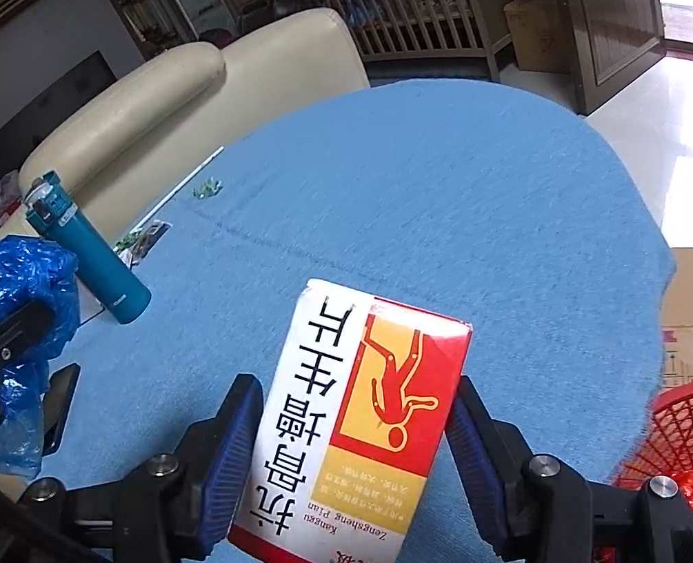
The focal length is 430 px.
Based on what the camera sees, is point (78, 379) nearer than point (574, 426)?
No

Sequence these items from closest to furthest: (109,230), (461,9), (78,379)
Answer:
1. (78,379)
2. (109,230)
3. (461,9)

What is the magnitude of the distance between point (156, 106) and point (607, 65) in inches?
68.73

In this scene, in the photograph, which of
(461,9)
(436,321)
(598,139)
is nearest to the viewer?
(436,321)

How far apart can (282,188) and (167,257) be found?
20.9cm

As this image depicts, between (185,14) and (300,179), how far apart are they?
4398 mm

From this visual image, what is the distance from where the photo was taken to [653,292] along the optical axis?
0.876 feet

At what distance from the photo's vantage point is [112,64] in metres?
3.622

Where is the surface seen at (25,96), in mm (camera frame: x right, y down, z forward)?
(-3275, -1850, 3094)

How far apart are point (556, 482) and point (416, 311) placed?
52 mm

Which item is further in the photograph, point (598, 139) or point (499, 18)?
point (499, 18)

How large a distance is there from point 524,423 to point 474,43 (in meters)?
2.121

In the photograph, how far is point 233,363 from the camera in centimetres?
39.3

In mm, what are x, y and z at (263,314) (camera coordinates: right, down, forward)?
(-85, 34, 427)

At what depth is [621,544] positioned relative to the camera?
0.061 metres

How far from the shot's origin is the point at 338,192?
0.537 m

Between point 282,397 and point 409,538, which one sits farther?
point 409,538

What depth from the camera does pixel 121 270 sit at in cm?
50.4

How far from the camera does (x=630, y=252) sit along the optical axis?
0.296 m

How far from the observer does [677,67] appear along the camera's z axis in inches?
58.02

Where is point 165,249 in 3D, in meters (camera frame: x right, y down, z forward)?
(-0.290, -0.050, 0.638)

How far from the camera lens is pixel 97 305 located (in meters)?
0.580

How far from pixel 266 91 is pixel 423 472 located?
97.2 cm
